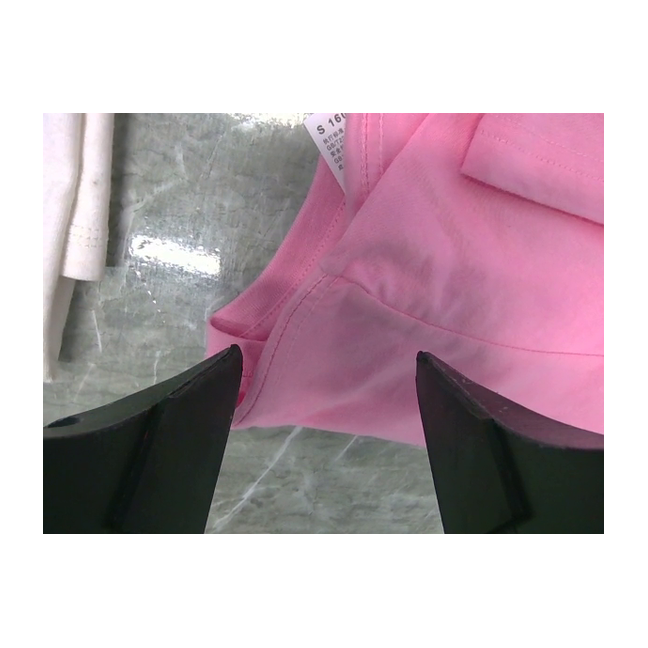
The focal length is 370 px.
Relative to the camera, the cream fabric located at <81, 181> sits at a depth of 5.0 inches.
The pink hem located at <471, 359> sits 2.7 inches from the gripper's fingertips.
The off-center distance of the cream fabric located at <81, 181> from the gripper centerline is 3.4 inches to the left.
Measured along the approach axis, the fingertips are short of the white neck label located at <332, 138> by 2.3 inches.
